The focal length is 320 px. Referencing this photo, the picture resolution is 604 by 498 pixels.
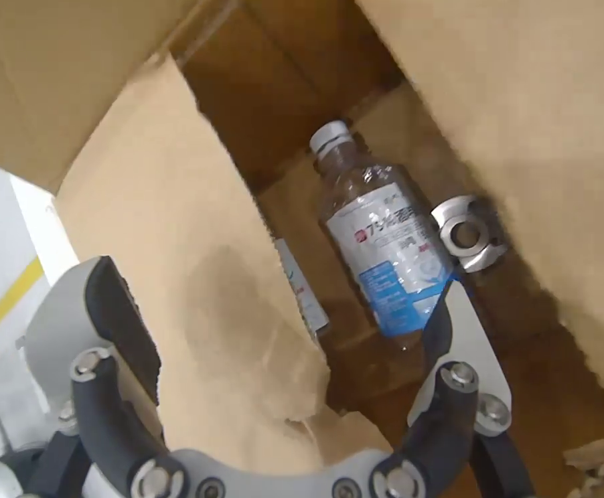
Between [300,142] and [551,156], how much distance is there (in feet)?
0.61

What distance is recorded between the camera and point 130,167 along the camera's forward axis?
0.497 feet

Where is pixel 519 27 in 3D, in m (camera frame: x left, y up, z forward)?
(-0.075, 0.076, 0.111)

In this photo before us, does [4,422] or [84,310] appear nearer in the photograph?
[84,310]

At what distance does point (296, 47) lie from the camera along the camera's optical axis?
0.18 m

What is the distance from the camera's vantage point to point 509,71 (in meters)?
0.12

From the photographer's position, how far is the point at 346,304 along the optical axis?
0.890ft

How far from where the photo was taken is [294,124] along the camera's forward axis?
245mm

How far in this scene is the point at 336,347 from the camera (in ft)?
0.91

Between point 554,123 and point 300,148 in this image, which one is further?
point 300,148

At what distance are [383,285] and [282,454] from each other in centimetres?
12.1

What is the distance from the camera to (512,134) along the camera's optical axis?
121 mm

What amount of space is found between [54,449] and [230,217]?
0.297 feet

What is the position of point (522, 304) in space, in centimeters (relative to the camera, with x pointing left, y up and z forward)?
(-15.1, -3.8, 22.2)

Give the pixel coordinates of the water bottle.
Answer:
(384, 245)

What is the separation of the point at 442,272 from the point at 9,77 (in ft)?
0.82

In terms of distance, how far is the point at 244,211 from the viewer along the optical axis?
124 millimetres

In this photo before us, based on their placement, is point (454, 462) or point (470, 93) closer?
point (454, 462)
